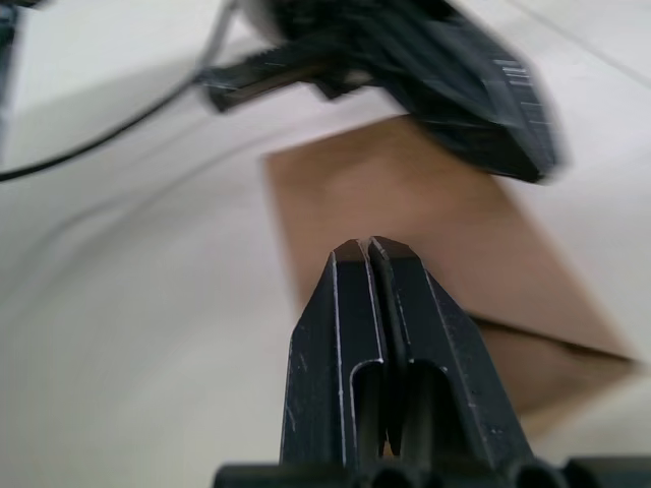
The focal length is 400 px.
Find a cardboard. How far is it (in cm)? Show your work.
Position in the image: (378, 178)
Endpoints: (272, 155), (605, 387)
Apparent size = √((605 − 272)² + (387 − 155)²) = 406 px
Physical size ≈ 11.5 cm
Distance from the camera = focal length × physical size / apparent size = 400 × 11.5 / 406 = 11.3 cm
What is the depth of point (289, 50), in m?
0.121
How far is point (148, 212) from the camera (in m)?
0.224
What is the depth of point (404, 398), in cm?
6.2
